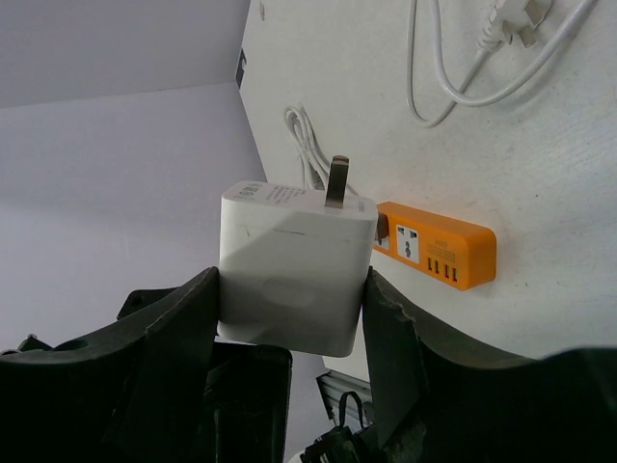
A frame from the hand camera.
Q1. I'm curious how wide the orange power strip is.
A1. 5.4 cm

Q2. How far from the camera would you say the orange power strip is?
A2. 30.8 cm

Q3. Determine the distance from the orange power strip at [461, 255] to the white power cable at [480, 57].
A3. 15.1 cm

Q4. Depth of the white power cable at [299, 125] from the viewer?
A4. 60.3 cm

